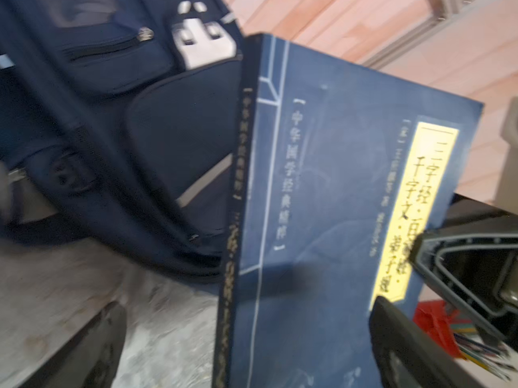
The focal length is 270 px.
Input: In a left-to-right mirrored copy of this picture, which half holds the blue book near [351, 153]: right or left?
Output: Left
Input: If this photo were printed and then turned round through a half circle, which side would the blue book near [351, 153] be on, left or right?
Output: Left
